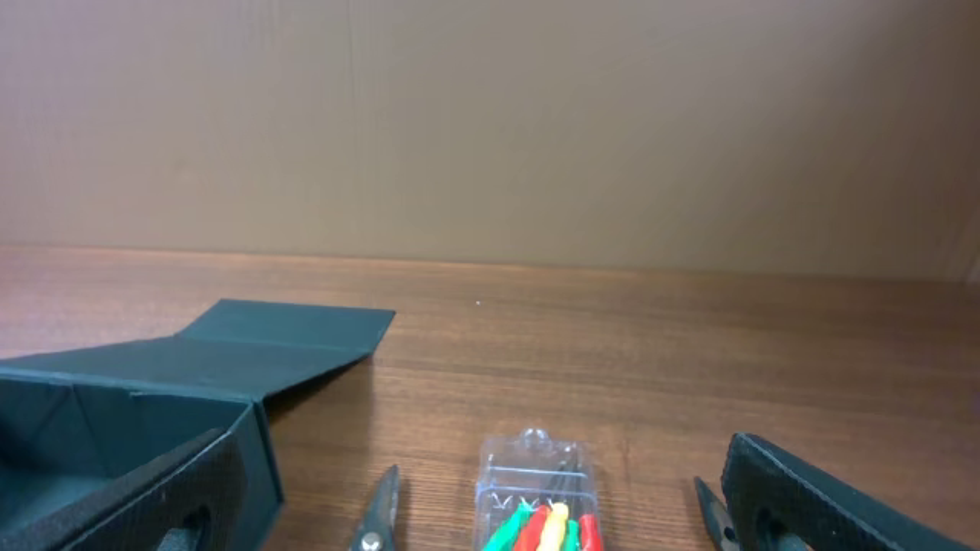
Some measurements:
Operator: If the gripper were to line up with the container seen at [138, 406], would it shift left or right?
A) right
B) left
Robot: B
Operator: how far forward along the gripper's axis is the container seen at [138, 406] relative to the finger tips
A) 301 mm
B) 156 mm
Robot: B
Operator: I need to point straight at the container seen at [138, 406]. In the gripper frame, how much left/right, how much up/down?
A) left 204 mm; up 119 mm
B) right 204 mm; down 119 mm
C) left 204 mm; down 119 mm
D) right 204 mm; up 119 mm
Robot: C
